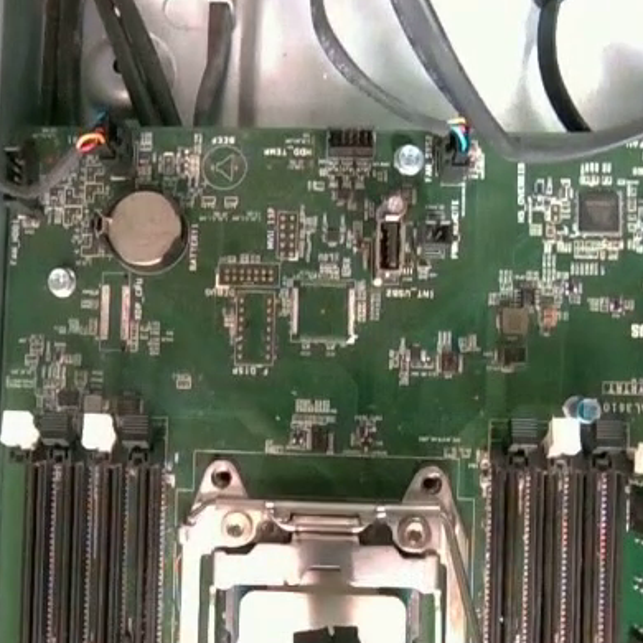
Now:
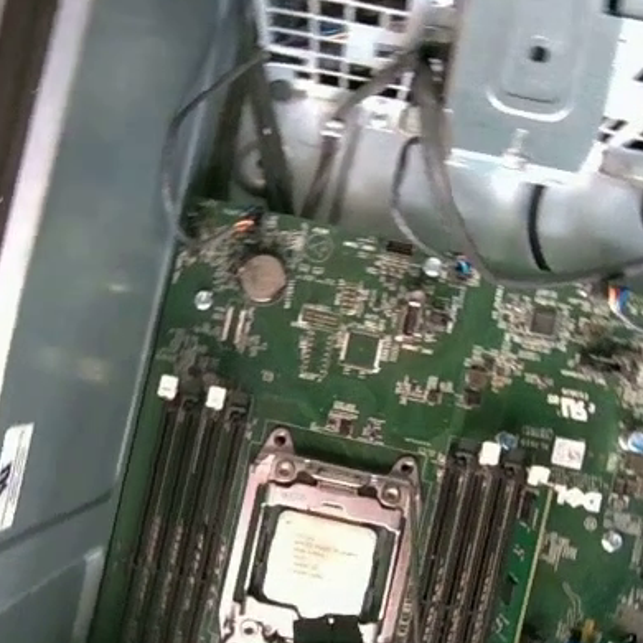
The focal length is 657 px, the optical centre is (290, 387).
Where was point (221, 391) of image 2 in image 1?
[107, 420]
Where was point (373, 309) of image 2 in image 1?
[329, 244]
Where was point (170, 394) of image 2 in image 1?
[27, 441]
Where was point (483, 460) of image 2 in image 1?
[556, 450]
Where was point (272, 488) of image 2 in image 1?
[223, 560]
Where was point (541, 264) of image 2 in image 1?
[575, 126]
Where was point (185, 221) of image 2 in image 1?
[3, 162]
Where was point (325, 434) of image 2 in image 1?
[291, 456]
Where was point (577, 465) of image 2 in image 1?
out of view
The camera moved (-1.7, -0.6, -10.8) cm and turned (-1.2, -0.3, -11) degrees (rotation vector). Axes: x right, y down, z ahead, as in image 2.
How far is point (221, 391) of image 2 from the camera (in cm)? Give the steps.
Match in image 1: (107, 420)
Lens distortion: small
With the camera's turn undone = (107, 420) rotated by (1.2, 0.3, 11) degrees = (109, 371)
Shift in x = 109 − 221 = -112 px
Pixels from centre = 109 − 290 = -181 px
Depth = (focal length × move right − pixels from centre × move ahead) ÷ shift = (657 × (-1.7) − (-181) × (-10.8)) ÷ (-112) = (-1116.9 − 1954.8) ÷ (-112) = -3071.7 ÷ (-112) = 27.4 cm
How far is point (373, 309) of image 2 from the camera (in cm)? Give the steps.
Match in image 1: (329, 244)
Lens distortion: small
With the camera's turn undone = (329, 244) rotated by (1.2, 0.3, 11) degrees = (361, 240)
Shift in y = 240 − 309 = -69 px
Pixels from centre = 240 − 387 = -147 px
Depth = (focal length × move down − pixels from centre × move ahead) ÷ shift = (657 × (-0.6) − (-147) × (-10.8)) ÷ (-69) = (-394.2 − 1587.6) ÷ (-69) = -1981.8 ÷ (-69) = 28.7 cm
